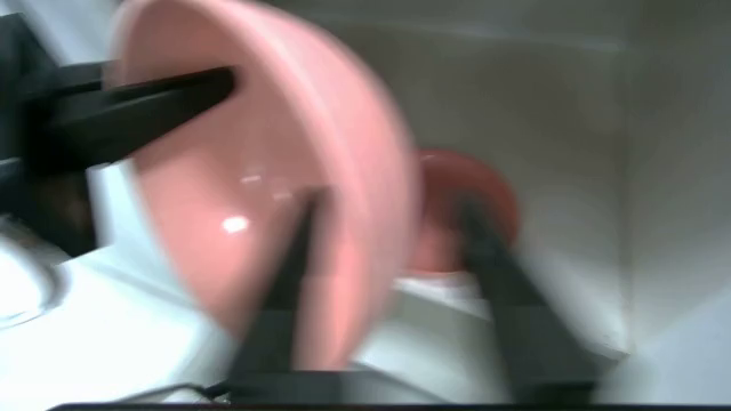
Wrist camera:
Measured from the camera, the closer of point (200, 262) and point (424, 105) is point (200, 262).
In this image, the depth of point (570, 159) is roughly 41 cm.
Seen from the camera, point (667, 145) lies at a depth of 37 cm.
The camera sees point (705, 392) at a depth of 23 cm.
